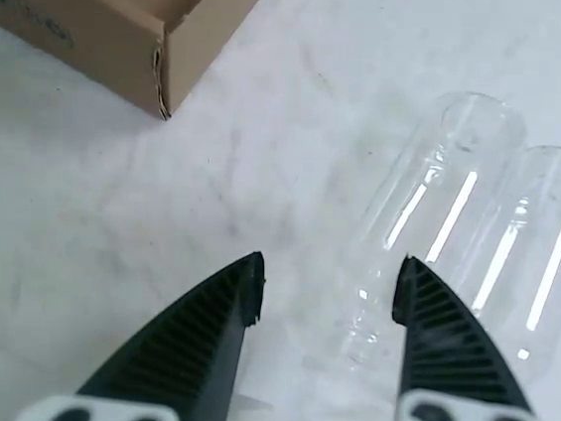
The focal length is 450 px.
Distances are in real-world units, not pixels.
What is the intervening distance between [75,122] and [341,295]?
0.441 feet

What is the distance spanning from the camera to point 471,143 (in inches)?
9.38

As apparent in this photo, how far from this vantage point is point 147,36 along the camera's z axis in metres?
0.16

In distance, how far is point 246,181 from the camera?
0.20 metres

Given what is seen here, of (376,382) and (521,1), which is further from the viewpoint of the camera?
(521,1)

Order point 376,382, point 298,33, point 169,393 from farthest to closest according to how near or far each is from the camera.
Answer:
point 298,33 → point 376,382 → point 169,393

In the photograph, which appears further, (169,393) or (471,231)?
(471,231)

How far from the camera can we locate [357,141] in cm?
22.3

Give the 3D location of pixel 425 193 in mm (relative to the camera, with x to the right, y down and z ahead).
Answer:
(72, -9, 221)

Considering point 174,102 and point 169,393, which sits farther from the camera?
point 174,102

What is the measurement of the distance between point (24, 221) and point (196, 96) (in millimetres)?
90

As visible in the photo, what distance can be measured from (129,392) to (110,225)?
0.350 ft

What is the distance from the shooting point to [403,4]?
0.27 metres

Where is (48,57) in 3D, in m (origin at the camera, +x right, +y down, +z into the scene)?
(-0.102, -0.067, 0.201)

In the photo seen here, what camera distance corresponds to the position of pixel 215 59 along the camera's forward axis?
22.1 cm

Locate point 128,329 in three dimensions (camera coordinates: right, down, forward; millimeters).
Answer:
(-57, 44, 168)

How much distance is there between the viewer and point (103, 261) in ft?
0.57

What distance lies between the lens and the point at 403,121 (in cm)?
23.4

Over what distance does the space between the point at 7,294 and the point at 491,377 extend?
0.16 m

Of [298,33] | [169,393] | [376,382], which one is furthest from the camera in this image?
[298,33]

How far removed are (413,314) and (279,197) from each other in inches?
4.07

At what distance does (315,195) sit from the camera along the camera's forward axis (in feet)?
0.68

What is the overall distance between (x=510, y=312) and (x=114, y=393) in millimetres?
185
